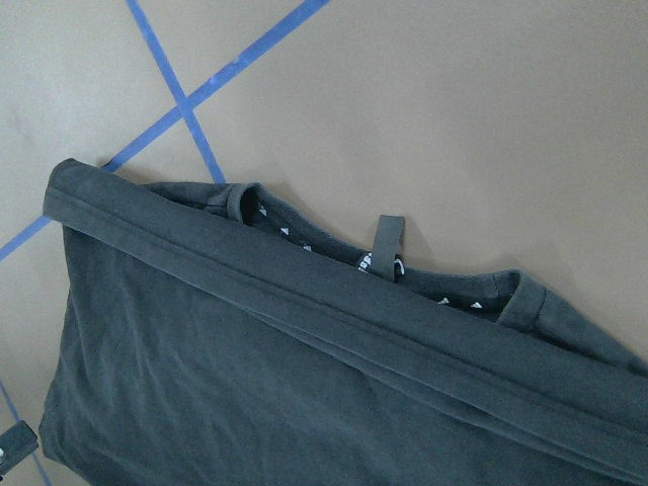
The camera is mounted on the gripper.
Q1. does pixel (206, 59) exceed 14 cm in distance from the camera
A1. yes

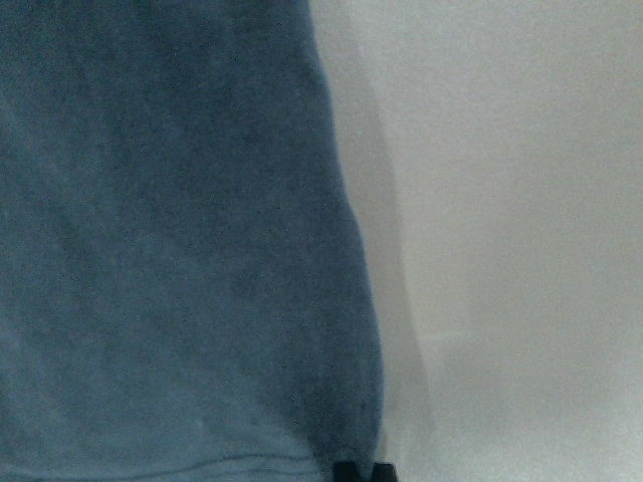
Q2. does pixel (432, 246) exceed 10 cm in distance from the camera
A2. yes

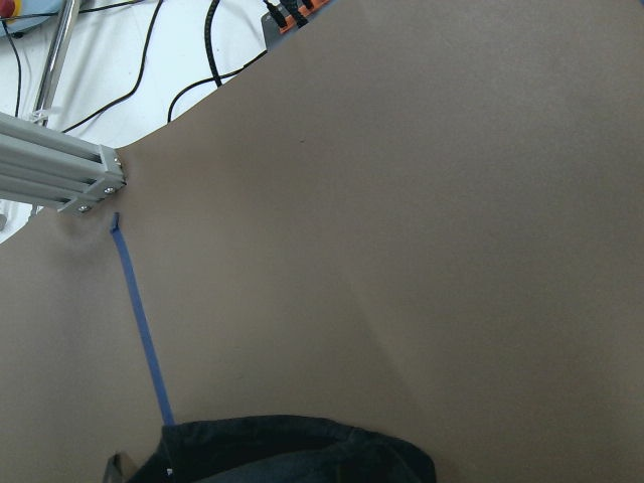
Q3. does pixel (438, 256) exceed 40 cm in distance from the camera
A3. no

